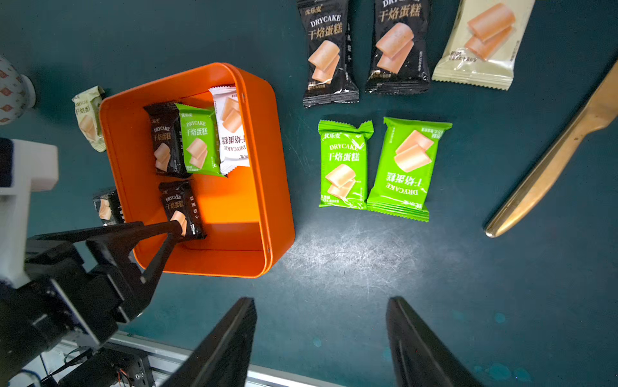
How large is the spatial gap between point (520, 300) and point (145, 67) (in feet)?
1.57

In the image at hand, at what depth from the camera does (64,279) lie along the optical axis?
0.479ft

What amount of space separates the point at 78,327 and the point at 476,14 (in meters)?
0.36

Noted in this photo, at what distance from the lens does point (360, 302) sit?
0.24m

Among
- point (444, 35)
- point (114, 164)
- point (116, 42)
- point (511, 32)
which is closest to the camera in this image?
point (511, 32)

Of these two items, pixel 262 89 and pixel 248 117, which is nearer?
pixel 248 117

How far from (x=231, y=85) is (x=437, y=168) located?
0.22 m

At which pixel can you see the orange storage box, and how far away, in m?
[234, 201], 0.272 m

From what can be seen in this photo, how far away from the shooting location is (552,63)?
160 millimetres

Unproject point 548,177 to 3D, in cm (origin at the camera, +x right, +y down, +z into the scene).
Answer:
(18.3, -0.9, 16.7)

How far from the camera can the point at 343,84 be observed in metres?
0.20

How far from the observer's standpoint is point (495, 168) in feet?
0.60

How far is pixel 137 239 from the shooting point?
0.18 metres

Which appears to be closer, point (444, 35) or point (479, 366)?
point (444, 35)

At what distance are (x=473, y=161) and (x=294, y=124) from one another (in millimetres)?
169

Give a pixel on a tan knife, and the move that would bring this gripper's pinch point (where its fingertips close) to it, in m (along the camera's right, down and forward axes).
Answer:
(551, 157), offset (0.179, -0.075, 0.071)

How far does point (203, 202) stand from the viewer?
288mm

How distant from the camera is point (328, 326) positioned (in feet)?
0.86

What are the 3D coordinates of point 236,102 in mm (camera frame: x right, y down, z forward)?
(-79, -87, 227)
